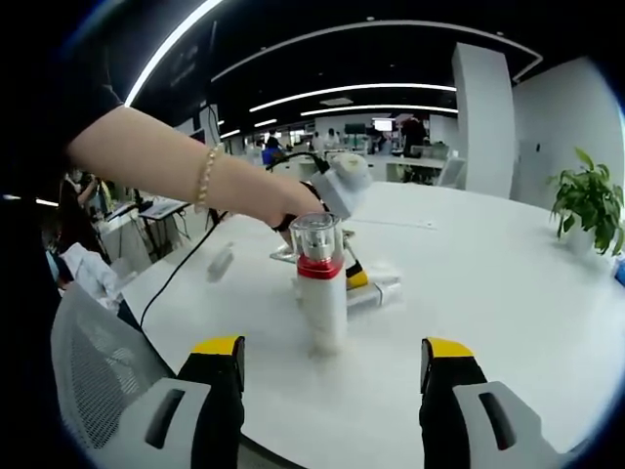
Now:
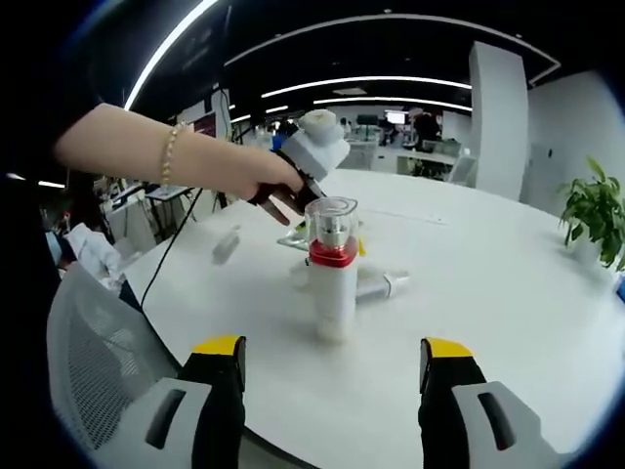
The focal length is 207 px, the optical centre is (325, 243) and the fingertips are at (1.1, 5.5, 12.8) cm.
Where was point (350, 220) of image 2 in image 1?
[334, 233]
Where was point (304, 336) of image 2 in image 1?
[299, 347]
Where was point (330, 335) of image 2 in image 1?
[323, 345]
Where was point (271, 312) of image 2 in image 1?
[267, 325]
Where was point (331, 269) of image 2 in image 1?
[319, 281]
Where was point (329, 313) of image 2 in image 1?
[321, 323]
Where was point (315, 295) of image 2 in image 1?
[306, 307]
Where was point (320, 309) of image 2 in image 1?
[312, 320]
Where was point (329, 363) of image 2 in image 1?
[324, 373]
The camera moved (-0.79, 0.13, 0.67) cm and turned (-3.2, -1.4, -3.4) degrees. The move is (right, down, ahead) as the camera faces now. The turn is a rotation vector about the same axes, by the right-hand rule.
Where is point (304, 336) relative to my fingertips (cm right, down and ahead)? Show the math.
Same point in image 1: (299, 347)
Lens distortion: small
With the camera's turn undone = (299, 347) rotated by (3.2, 1.4, 3.4) degrees = (299, 331)
Parallax in x = 299 - 304 = -5 px, too small to triangulate
Depth by eye ~ 24.3 cm
Right of the camera ~ -2.7 cm
Down from the camera ~ 11.8 cm
From the fingertips = (right, down, depth) - fingertips = (-2.7, 11.8, 24.3) - (1.1, 5.5, 12.8) = (-3.8, 6.3, 11.5) cm
Between the fingers? no
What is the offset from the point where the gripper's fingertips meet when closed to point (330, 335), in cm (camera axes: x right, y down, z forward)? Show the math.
Same point in image 1: (323, 345)
Lens distortion: small
With the camera's turn undone = (323, 345) rotated by (3.2, 1.4, 3.4) degrees = (322, 331)
Parallax in x = 322 - 330 = -8 px, too small to triangulate
Depth by eye ~ 22.4 cm
Right of the camera ~ 0.6 cm
Down from the camera ~ 10.7 cm
From the fingertips = (right, down, depth) - fingertips = (0.6, 10.7, 22.4) - (1.1, 5.5, 12.8) = (-0.5, 5.2, 9.6) cm
Between the fingers? no
